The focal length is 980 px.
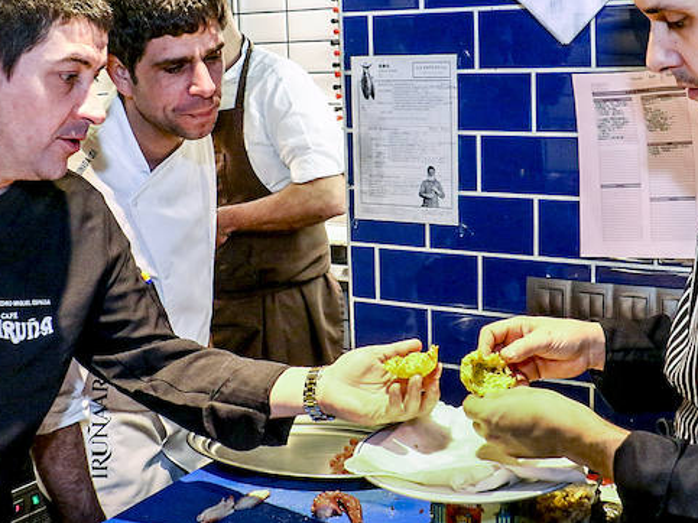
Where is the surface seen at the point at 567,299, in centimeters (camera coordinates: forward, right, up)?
(195, 43, -7)

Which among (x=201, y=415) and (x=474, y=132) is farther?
(x=474, y=132)

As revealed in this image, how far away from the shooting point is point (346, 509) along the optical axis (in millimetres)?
1485

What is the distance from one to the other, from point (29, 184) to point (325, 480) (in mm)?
678

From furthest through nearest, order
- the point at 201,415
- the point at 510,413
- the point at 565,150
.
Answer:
the point at 565,150 → the point at 201,415 → the point at 510,413

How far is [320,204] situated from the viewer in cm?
263

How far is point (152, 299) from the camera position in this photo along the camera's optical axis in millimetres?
1733

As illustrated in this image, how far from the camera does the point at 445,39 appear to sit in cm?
199

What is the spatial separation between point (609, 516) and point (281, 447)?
0.57 metres

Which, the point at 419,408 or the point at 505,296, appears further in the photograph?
the point at 505,296

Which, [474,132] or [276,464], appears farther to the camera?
[474,132]

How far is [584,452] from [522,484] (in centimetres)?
9

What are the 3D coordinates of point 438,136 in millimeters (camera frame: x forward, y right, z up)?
(2040, 187, 261)

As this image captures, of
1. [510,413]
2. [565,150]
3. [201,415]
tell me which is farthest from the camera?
[565,150]

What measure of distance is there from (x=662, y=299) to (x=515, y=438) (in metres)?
0.70

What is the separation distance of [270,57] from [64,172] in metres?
1.21

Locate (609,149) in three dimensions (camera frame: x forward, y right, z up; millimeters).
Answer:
(1864, 494, 213)

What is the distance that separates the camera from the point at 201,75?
6.93 ft

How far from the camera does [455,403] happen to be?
6.90 ft

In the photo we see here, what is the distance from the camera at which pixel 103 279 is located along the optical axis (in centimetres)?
164

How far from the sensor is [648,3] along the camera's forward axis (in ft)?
4.06

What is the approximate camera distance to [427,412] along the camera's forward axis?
1498mm

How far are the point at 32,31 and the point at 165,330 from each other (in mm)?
551
